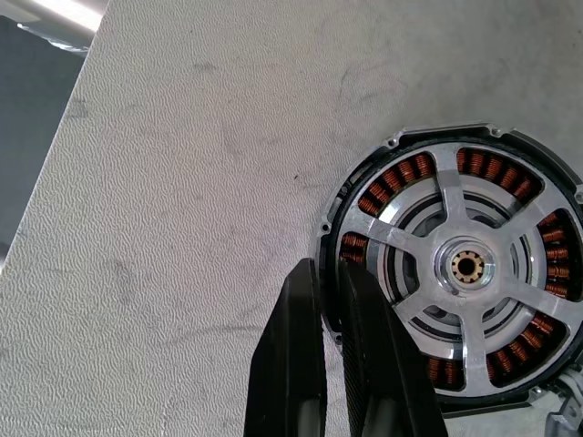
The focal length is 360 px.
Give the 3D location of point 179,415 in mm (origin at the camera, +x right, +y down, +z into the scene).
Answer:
(-37, 69, 124)

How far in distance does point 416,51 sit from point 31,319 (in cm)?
17.9

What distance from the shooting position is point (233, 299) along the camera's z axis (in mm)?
131

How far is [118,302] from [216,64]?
93 millimetres

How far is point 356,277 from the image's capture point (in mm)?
81

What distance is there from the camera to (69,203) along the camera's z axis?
122mm

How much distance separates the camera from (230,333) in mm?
130

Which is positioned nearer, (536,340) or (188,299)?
(536,340)

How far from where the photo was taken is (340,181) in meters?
0.102

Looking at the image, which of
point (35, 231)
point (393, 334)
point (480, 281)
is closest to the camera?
point (393, 334)

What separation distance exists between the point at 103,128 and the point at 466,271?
0.413 ft

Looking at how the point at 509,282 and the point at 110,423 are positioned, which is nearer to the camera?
the point at 509,282

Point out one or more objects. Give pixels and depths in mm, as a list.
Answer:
- spoked rotor (465, 266): 92 mm

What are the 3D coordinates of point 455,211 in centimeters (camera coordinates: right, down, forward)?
(4.4, -0.2, 9.3)

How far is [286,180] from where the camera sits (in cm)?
13.8

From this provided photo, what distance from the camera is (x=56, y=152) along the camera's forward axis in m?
0.121

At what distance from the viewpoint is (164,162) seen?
0.131 m

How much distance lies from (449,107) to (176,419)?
163mm
